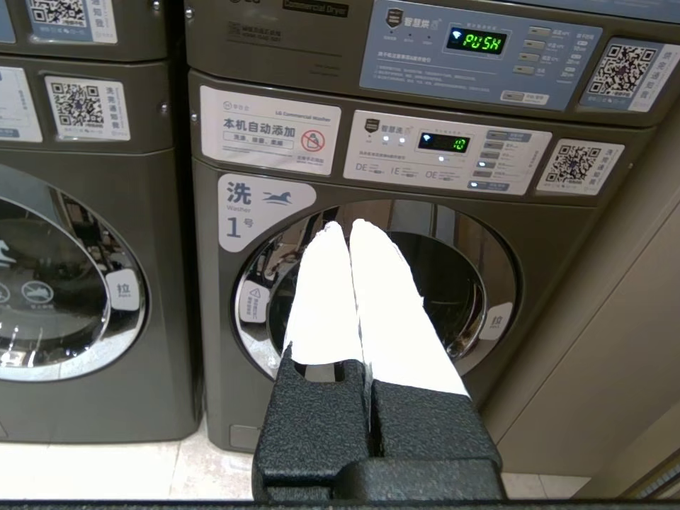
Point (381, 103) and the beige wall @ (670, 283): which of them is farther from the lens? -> The beige wall @ (670, 283).
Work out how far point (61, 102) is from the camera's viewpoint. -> 59.8 centimetres.
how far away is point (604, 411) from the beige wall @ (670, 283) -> 41.8 centimetres.
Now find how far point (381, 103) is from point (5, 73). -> 48.5 centimetres.
